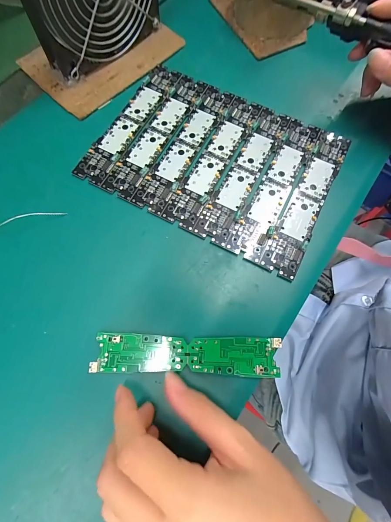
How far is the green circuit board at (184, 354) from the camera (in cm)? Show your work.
Opposite edges: (89, 362), (279, 368)
Physical span ~ 13.2 cm
Span in the image = sqrt((279 - 89)**2 + (368 - 362)**2) = 190 px
Focal length ~ 270 px
Depth = focal length * physical span / span in the image = 270 * 13.2 / 190 = 18.8 cm
